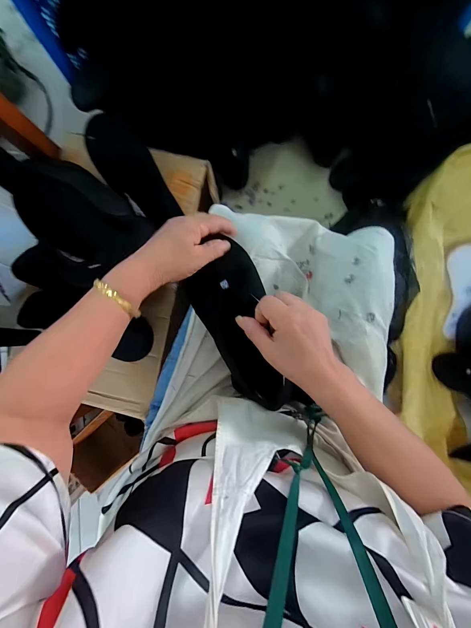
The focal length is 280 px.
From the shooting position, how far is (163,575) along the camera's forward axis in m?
0.176

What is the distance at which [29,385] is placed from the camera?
0.257 metres

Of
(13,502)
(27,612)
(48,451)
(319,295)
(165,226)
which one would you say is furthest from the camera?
(319,295)

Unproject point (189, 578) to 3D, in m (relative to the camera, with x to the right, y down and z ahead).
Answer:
(-0.029, 0.168, 0.181)

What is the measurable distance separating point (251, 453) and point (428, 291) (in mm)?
553

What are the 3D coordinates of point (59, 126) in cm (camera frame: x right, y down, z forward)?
(-55.5, -59.2, 89.8)

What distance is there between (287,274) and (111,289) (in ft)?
0.904

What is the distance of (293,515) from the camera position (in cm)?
21.8

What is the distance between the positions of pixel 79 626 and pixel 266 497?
0.138 m

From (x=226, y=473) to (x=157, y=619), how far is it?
3.85 inches

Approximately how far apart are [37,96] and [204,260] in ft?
3.353

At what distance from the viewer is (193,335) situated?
43.7 centimetres

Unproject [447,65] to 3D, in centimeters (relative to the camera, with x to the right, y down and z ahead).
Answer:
(53.4, -62.5, 71.5)

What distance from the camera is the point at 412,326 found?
2.004 feet

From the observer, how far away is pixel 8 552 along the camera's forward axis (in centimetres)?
17.0

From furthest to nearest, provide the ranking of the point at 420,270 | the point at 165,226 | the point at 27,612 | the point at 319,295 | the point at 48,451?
the point at 420,270
the point at 319,295
the point at 165,226
the point at 48,451
the point at 27,612

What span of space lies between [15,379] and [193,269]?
0.202 m

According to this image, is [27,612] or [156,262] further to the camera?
[156,262]

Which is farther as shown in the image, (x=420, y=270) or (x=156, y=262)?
(x=420, y=270)

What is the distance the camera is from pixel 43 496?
8.17 inches

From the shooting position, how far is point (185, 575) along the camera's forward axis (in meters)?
0.181

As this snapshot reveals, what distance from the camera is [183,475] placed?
23.8 centimetres

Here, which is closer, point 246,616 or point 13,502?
point 246,616
